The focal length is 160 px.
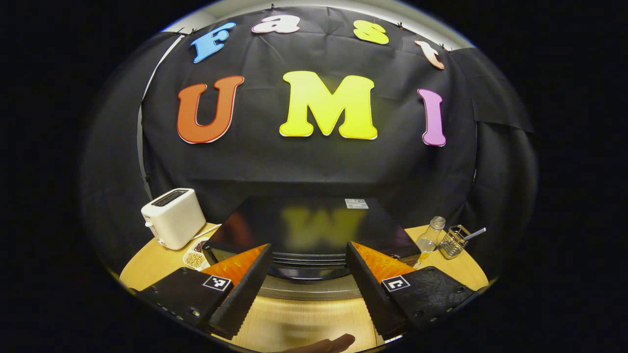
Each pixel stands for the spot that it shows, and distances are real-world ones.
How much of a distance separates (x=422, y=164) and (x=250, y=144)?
2.087 feet

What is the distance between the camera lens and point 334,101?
0.455 metres

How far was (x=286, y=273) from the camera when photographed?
0.487 ft

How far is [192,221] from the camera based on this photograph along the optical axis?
379 mm

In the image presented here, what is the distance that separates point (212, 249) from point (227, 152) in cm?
39.9

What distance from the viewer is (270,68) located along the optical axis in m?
0.413

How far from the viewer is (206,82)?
0.390m

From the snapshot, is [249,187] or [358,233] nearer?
[358,233]

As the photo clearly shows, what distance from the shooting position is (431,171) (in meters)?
0.514

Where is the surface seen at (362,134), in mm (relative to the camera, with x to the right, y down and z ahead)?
(166, -168, 481)

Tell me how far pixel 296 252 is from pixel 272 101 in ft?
1.613

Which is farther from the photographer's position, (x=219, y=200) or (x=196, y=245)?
(x=219, y=200)

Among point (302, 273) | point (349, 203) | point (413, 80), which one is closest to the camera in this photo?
point (302, 273)

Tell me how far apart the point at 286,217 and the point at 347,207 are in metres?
0.120

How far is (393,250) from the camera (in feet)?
0.552

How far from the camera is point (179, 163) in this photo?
17.87 inches

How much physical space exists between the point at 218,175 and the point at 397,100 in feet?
2.338

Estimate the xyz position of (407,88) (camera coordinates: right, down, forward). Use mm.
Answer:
(369, -400, 419)

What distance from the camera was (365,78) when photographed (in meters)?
0.433

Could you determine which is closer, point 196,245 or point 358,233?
point 358,233

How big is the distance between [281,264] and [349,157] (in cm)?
42.5

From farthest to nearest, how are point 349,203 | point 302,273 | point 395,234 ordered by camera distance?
point 349,203
point 395,234
point 302,273

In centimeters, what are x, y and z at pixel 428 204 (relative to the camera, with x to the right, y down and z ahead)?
(53.1, 12.8, 56.4)
